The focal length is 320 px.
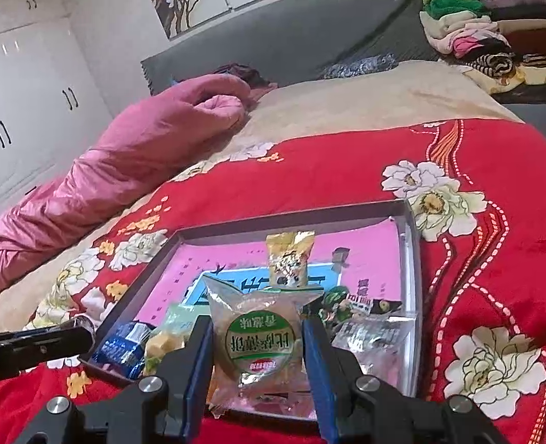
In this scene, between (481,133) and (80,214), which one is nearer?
(481,133)

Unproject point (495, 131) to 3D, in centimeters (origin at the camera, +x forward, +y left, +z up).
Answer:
(43.5, -39.0, 16.5)

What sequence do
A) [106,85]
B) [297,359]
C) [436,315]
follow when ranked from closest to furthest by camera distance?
[297,359] < [436,315] < [106,85]

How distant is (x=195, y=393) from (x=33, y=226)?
86.4 centimetres

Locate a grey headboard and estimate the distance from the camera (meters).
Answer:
[275, 42], 1.860 meters

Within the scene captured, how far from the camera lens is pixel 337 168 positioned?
0.493m

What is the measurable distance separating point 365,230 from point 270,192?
0.215 metres

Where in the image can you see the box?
(412, 273)

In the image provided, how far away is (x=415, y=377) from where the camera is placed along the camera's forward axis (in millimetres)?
147

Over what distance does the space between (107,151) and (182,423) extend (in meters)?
0.860

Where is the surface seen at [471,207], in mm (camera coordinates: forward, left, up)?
(289, -212, 19)

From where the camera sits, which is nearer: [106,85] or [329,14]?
[329,14]

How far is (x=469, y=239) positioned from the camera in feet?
0.816

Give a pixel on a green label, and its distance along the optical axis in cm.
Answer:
(258, 340), 10.2 cm

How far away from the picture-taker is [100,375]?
236mm

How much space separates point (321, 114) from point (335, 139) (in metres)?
0.321

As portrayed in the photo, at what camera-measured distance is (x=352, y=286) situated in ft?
0.871

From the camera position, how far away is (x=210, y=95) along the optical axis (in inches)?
49.72

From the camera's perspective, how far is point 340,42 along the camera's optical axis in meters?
1.714

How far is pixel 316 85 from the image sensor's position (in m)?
1.549
